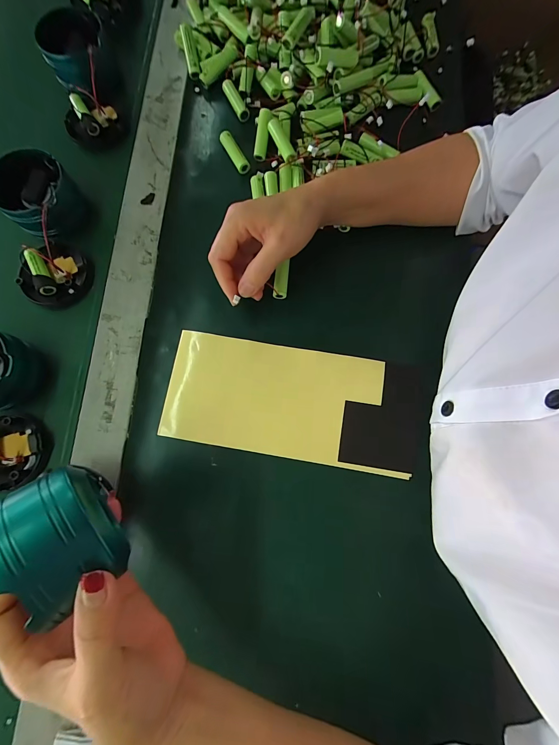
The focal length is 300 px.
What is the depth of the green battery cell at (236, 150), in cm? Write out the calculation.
Opposite edges: (221, 132), (246, 173)
Actual size ≈ 5.6 cm
Size in pixels = √((246 - 221)² + (173 - 132)²) = 48 px
Depth = focal length · actual size / size in pixels = 300 · 5.6 / 48 = 35.0 cm
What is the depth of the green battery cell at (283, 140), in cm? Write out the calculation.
Opposite edges: (271, 119), (290, 162)
Actual size ≈ 5.2 cm
Size in pixels = √((290 - 271)² + (162 - 119)²) = 47 px
Depth = focal length · actual size / size in pixels = 300 · 5.2 / 47 = 33.2 cm
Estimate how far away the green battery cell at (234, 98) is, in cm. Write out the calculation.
Opposite edges: (224, 80), (247, 120)
Actual size ≈ 5.6 cm
Size in pixels = √((247 - 224)² + (120 - 80)²) = 46 px
Depth = focal length · actual size / size in pixels = 300 · 5.6 / 46 = 36.5 cm
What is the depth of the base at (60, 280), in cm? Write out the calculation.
Opposite edges: (15, 278), (94, 278)
Actual size ≈ 8.1 cm
Size in pixels = 94 - 15 = 79 px
Depth = focal length · actual size / size in pixels = 300 · 8.1 / 79 = 30.8 cm
